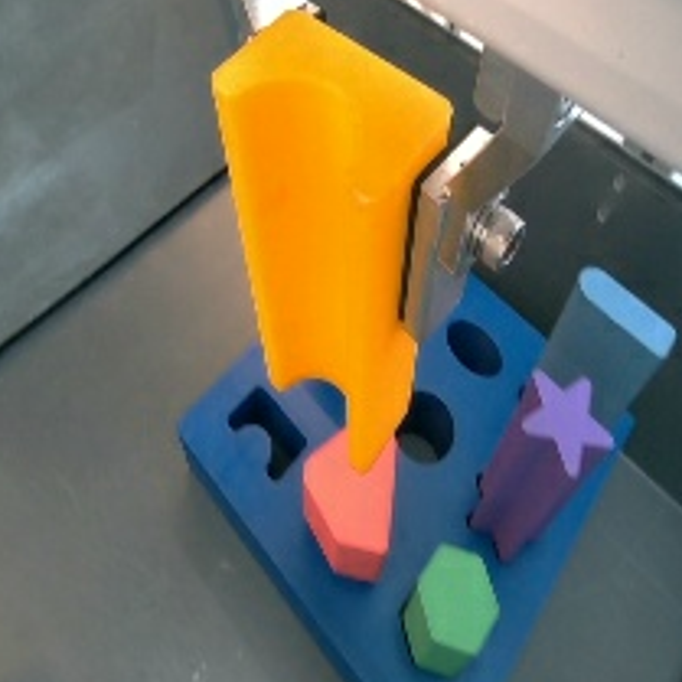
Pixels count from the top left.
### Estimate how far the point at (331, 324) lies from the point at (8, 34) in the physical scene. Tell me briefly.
The segment joining the point at (8, 34) and the point at (331, 324) has a length of 41.7cm.

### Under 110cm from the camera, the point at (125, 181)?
yep

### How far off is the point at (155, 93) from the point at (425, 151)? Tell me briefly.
The segment joining the point at (425, 151) and the point at (155, 93) has a length of 44.2cm.

